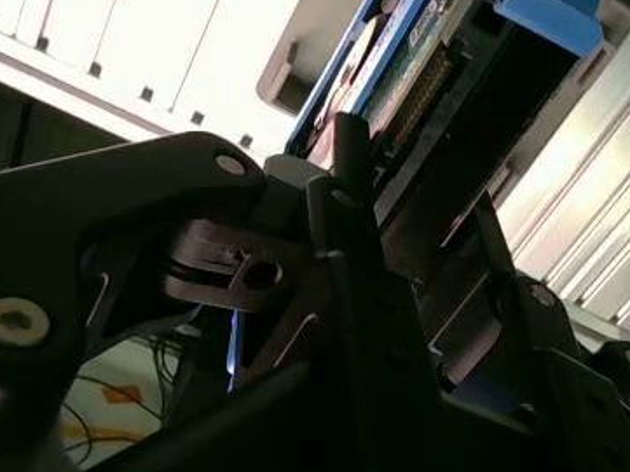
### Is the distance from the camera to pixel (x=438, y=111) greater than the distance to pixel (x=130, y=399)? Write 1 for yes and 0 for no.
0

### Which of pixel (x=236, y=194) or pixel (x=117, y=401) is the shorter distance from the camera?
pixel (x=236, y=194)

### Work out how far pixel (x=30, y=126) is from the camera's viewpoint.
around 1442 millimeters

